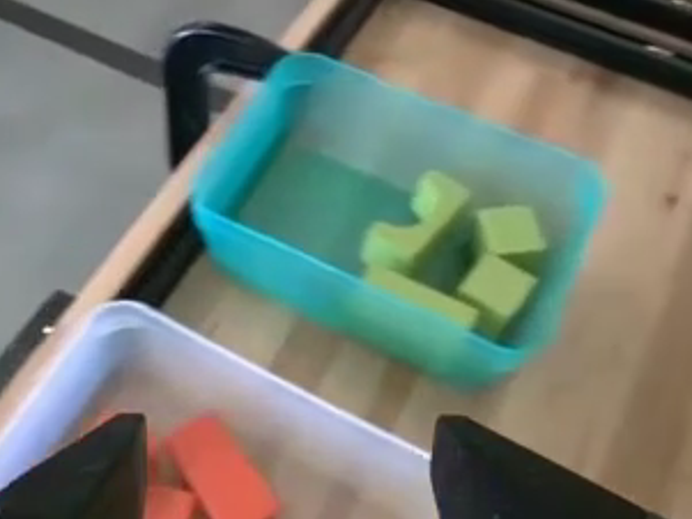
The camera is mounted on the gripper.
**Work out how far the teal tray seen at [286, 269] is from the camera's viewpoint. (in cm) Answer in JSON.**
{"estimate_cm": 37.5}

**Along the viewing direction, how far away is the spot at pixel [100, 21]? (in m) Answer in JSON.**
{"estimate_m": 1.758}

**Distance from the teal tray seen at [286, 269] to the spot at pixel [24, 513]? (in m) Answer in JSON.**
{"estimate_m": 0.308}

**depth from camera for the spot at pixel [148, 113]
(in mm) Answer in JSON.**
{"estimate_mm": 1612}

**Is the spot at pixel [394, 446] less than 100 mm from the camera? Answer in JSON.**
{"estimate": false}

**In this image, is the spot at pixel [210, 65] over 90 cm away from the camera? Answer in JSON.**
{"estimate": false}

